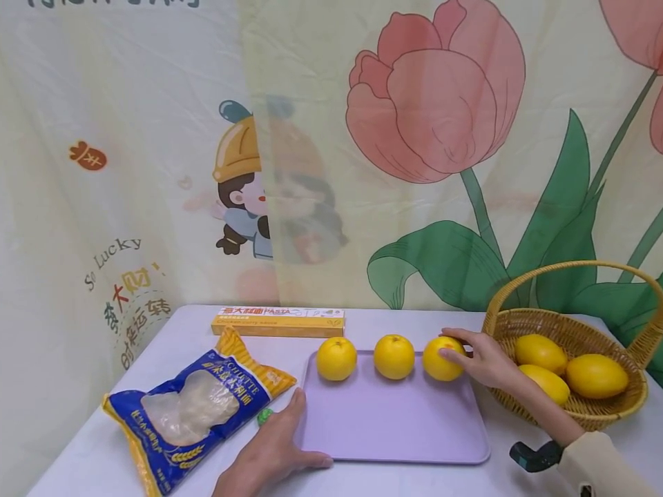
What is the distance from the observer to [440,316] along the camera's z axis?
871mm

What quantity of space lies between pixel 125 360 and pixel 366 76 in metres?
0.767

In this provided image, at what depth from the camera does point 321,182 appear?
24.32 inches

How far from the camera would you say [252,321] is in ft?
2.331

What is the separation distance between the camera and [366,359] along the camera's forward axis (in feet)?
2.109

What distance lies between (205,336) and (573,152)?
32.35 inches

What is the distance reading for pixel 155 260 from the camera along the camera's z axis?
0.777 m

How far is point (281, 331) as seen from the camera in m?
0.706

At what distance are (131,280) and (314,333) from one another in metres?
0.456

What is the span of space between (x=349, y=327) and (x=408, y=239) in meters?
0.255

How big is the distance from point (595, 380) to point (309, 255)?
576 mm

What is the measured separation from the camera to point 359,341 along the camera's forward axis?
69.0 cm

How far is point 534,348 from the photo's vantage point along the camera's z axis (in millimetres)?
559

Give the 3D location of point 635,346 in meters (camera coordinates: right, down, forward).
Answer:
(0.511, 0.183, 0.506)

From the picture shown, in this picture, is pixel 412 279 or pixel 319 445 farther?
pixel 412 279

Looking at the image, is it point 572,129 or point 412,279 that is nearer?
point 572,129

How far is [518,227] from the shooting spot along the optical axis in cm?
64.1

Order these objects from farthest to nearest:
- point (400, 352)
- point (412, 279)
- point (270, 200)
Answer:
point (412, 279) → point (270, 200) → point (400, 352)

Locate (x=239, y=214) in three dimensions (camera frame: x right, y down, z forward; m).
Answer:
(-0.188, -0.077, 0.688)

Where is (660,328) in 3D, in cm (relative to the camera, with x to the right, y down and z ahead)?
(50.6, 13.7, 46.0)

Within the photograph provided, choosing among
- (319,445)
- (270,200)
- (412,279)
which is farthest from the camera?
(412,279)

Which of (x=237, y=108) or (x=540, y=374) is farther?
(x=237, y=108)

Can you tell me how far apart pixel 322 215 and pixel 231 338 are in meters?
0.313
